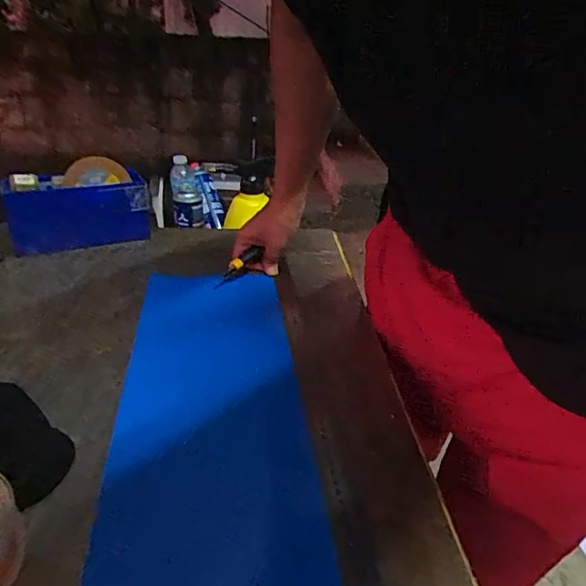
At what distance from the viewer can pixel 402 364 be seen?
55.0cm

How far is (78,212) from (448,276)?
24.31 inches

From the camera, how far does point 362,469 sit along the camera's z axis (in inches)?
16.37

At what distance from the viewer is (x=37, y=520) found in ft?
1.161

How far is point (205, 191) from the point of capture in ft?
4.011

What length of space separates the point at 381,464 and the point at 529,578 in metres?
0.240

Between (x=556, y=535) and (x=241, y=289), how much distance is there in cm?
46.8

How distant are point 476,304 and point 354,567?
259mm

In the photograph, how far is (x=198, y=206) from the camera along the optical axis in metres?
1.080

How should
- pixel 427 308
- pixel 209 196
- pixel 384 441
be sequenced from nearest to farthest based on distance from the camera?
pixel 384 441, pixel 427 308, pixel 209 196

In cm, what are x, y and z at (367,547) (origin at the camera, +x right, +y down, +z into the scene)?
(5.5, 19.1, 35.6)

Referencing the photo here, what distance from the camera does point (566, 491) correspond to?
1.508ft

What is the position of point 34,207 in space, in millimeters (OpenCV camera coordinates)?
(-387, -127, 710)

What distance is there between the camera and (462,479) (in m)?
0.490

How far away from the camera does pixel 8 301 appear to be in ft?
2.073

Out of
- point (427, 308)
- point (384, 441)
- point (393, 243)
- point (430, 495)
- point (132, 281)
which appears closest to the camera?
point (430, 495)

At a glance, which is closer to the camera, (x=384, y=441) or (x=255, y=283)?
(x=384, y=441)

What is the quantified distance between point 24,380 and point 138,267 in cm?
26.9

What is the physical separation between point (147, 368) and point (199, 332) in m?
0.095

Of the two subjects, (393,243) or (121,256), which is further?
(121,256)

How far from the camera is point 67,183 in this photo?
2.557 feet

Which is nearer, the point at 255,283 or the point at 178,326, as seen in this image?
the point at 178,326

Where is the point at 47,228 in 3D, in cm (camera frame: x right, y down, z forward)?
(-37.7, -9.9, 73.0)
